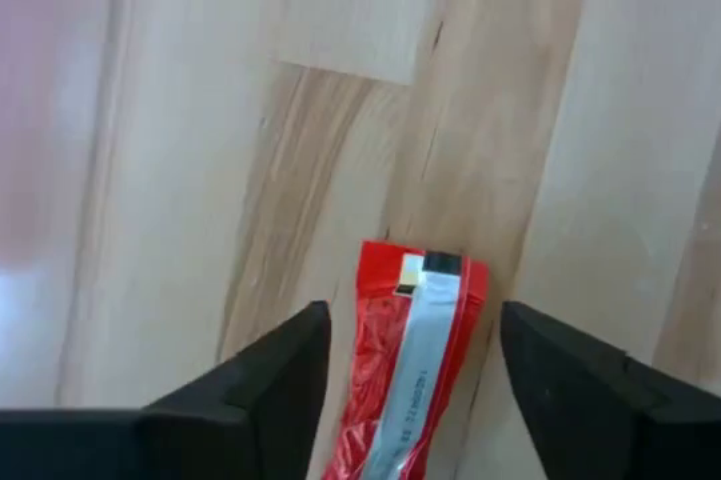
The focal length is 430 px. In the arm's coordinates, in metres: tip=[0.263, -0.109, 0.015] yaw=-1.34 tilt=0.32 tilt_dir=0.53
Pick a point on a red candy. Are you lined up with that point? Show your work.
Red candy: pixel (406, 360)
Where the gripper would land: (417, 317)
Offset right in the image ≈ -0.003 m
Offset up in the image ≈ -0.012 m
Image right, in the arm's axes = (cos(yaw), sin(yaw)) = (cos(-1.34), sin(-1.34)) = (0.229, -0.973)
Image up, in the arm's axes = (-sin(yaw), cos(yaw)) = (0.973, 0.229)
Move = offset right × image right + offset up × image up = -0.003 × (0.229, -0.973) + (-0.012) × (0.973, 0.229) = (-0.012, 0.000) m
Target = tip + move = (0.263, -0.109) + (-0.012, 0.000) = (0.251, -0.109) m
Distance to move = √((-0.012)² + 0.000²) = 0.012 m
Lined up (within 0.02 m)? 0.012 < 0.02, so yes
